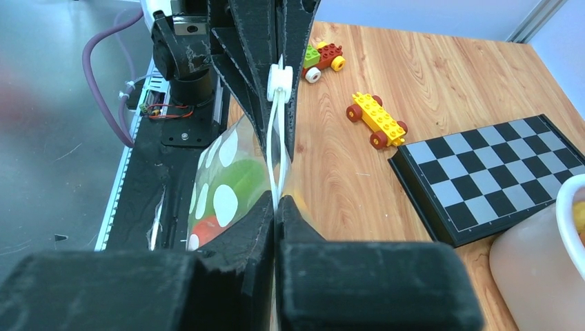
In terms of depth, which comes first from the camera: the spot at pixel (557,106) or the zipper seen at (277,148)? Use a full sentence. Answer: Measured from the camera, the closer of the spot at pixel (557,106) and the zipper seen at (277,148) is the zipper seen at (277,148).
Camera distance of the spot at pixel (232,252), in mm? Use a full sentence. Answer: The estimated depth of the spot at pixel (232,252) from the camera is 76 mm.
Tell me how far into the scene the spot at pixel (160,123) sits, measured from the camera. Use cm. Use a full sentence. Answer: The z-distance from the camera to the spot at pixel (160,123) is 44.9 cm.
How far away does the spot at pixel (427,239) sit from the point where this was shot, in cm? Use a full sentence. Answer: From the viewpoint of this photo, the spot at pixel (427,239) is 41.2 cm away.
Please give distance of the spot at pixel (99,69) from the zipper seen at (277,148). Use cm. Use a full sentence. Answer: The Euclidean distance from the spot at pixel (99,69) to the zipper seen at (277,148) measures 49.1 cm.
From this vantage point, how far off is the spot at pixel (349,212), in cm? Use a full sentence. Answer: Along the camera's viewing axis, the spot at pixel (349,212) is 41.8 cm out.
